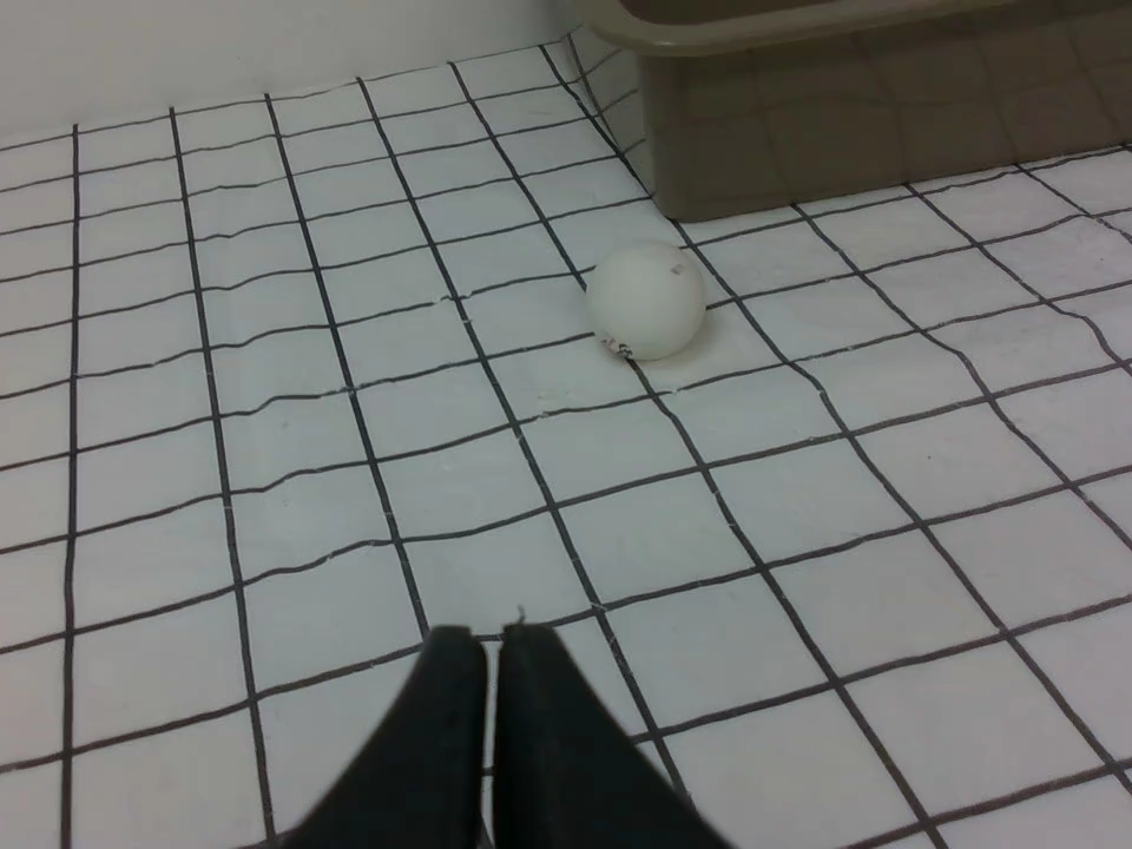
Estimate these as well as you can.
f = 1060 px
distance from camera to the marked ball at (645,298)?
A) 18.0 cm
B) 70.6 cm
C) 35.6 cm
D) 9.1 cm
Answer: C
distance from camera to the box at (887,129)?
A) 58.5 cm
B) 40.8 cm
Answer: B
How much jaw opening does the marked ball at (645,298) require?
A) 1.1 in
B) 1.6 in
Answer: B
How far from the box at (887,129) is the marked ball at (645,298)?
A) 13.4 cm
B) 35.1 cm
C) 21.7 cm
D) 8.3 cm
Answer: A
